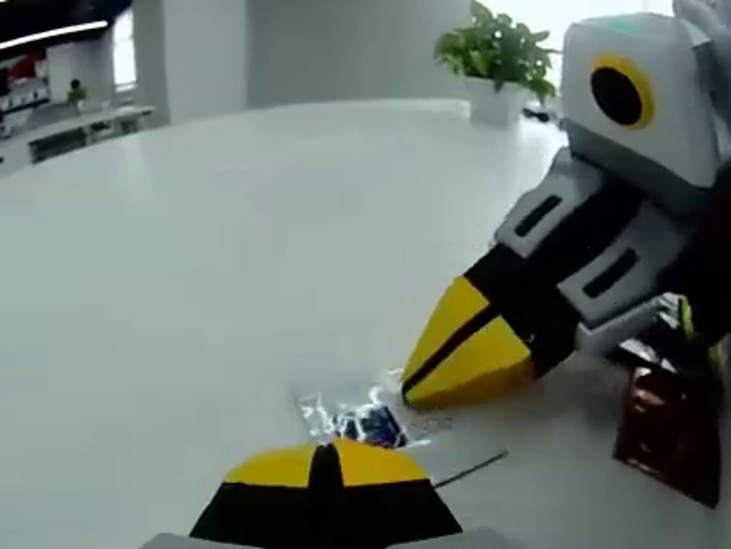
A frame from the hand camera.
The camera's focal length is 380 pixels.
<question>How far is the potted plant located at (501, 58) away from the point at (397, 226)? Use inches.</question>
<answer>33.6 inches.</answer>
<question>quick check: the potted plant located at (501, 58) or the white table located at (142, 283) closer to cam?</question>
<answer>The white table.</answer>
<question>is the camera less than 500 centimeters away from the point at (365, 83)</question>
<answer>Yes.</answer>
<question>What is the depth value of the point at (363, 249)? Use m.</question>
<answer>0.250 meters.</answer>
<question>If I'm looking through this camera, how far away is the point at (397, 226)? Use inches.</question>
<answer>11.3 inches.</answer>
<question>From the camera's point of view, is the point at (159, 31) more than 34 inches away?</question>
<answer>Yes.</answer>
